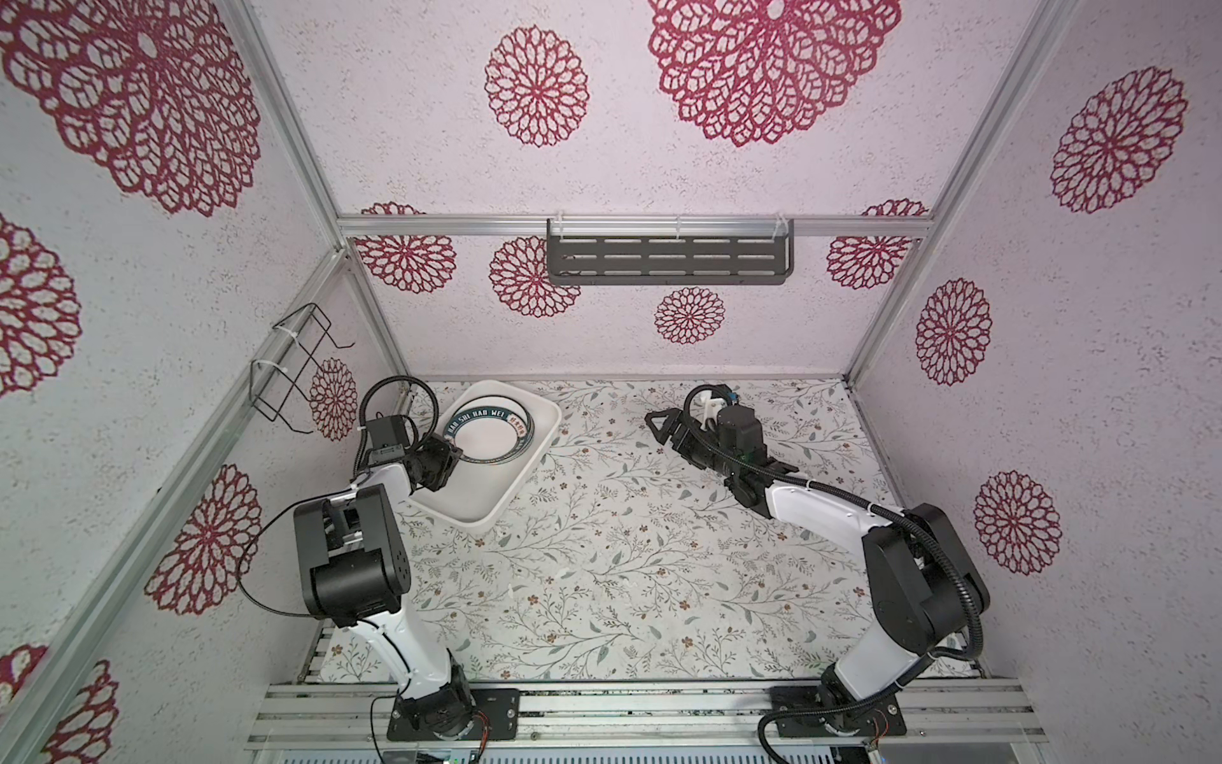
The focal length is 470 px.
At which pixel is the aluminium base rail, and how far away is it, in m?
(946, 715), 0.771 m
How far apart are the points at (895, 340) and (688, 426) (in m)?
0.679
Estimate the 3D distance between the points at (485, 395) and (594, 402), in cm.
26.6
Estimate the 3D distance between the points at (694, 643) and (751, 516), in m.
0.290
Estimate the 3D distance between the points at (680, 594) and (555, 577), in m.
0.237
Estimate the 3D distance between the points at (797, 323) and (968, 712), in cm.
83.5
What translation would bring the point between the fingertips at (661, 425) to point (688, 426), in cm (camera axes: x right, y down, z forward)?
3.3, 0.2, -10.6
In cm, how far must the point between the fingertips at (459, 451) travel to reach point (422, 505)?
13.4
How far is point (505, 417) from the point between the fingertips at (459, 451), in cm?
14.1
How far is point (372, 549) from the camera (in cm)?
50.8
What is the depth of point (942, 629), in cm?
46.7
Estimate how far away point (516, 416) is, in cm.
108.5
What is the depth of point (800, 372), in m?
1.288
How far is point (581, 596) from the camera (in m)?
0.883
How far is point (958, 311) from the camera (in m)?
0.928
